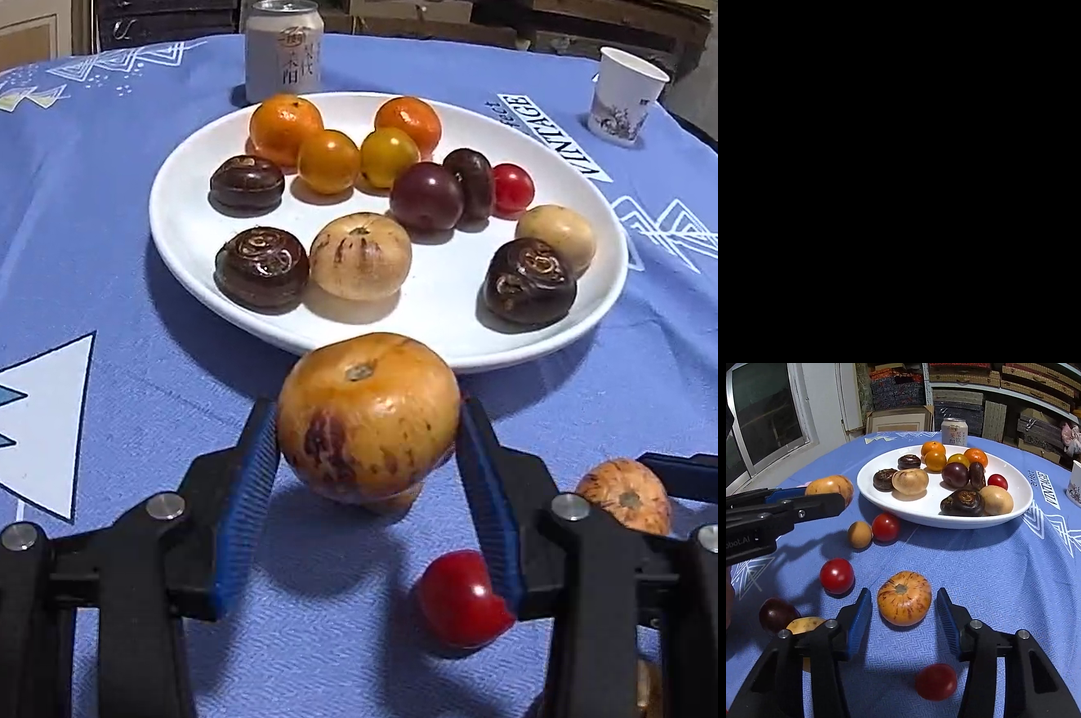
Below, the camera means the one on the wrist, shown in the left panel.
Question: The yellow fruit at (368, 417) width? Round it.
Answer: Approximately 4 cm.

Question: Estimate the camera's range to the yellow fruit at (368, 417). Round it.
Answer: The camera is 10 cm from the yellow fruit at (368, 417).

